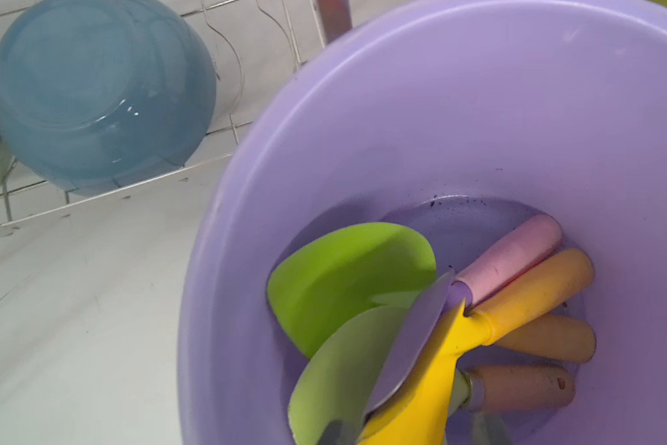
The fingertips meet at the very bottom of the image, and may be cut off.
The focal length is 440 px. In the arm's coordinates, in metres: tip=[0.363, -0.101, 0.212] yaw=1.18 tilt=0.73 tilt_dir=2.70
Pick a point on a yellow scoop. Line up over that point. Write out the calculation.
Yellow scoop: at (403, 434)
Spot straight below the gripper: (391, 397)
Offset right in the image: about 0.003 m
Offset up in the image: about -0.011 m
Image right, in the arm's axes = (cos(yaw), sin(yaw)) = (cos(1.18), sin(1.18)) = (0.381, 0.925)
Image up, in the arm's axes = (-sin(yaw), cos(yaw)) = (-0.925, 0.381)
Move = offset right * image right + offset up * image up = 0.003 * (0.381, 0.925) + (-0.011) * (-0.925, 0.381) = (0.011, -0.001) m
Target = tip + move = (0.363, -0.101) + (0.011, -0.001) = (0.374, -0.102) m
Length of the move = sqrt(0.011^2 + (-0.001)^2) = 0.011 m
Already lined up (within 0.02 m)? 0.011 < 0.02, so yes
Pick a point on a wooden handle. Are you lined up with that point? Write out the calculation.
Wooden handle: at (555, 338)
Spot straight below the gripper: (391, 397)
Offset right in the image: about 0.098 m
Offset up in the image: about 0.009 m
Image right, in the arm's axes = (cos(yaw), sin(yaw)) = (cos(1.18), sin(1.18)) = (0.381, 0.925)
Image up, in the arm's axes = (-sin(yaw), cos(yaw)) = (-0.925, 0.381)
Move = offset right * image right + offset up * image up = 0.098 * (0.381, 0.925) + 0.009 * (-0.925, 0.381) = (0.029, 0.094) m
Target = tip + move = (0.363, -0.101) + (0.029, 0.094) = (0.392, -0.007) m
Length of the move = sqrt(0.029^2 + 0.094^2) = 0.098 m
Lined up (within 0.02 m)? 0.098 >= 0.02, so no
